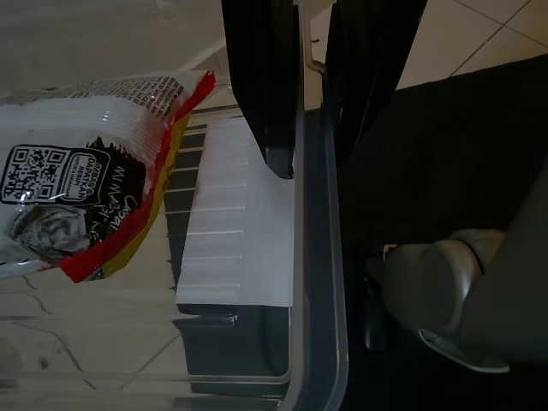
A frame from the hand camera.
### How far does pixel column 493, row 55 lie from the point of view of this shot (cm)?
84.1 cm

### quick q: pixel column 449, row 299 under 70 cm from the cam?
yep

